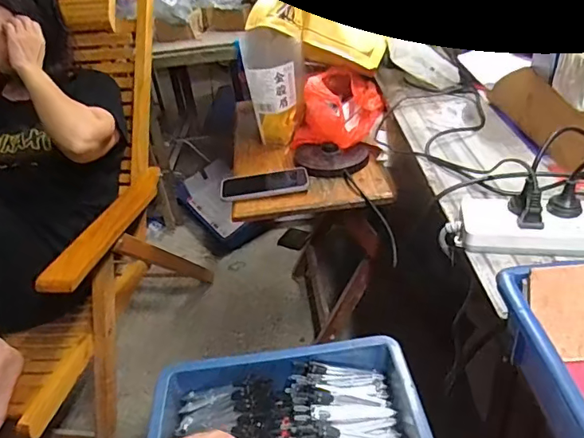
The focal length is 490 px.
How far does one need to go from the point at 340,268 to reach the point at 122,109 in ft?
2.607

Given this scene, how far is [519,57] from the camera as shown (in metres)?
0.769

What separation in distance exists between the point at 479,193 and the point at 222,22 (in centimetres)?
120.1

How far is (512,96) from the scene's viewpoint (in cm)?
76.4

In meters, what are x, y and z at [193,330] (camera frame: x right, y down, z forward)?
(-0.274, 0.311, 1.374)

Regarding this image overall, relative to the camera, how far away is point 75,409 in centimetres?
119.0

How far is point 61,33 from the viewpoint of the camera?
1.033m

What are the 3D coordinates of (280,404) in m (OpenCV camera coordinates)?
(-0.013, 0.211, 0.564)

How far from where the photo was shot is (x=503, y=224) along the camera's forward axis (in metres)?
0.567

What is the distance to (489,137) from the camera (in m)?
0.784

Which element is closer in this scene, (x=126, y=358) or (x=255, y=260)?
(x=126, y=358)

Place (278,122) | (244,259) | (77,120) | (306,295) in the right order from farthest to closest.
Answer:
(244,259) → (306,295) → (278,122) → (77,120)

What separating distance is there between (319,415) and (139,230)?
0.760 meters

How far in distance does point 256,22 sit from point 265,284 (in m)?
0.776

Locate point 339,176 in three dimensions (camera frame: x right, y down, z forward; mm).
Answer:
(87, -79, 916)

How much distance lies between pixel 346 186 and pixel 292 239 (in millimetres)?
747

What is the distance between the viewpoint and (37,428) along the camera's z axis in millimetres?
817

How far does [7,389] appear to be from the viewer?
0.840 m

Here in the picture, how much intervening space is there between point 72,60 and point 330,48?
568 mm

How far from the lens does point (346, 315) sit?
1150 mm

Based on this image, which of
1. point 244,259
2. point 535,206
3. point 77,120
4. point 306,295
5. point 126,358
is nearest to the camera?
point 535,206

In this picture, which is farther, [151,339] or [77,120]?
[151,339]

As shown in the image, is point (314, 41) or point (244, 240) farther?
point (244, 240)
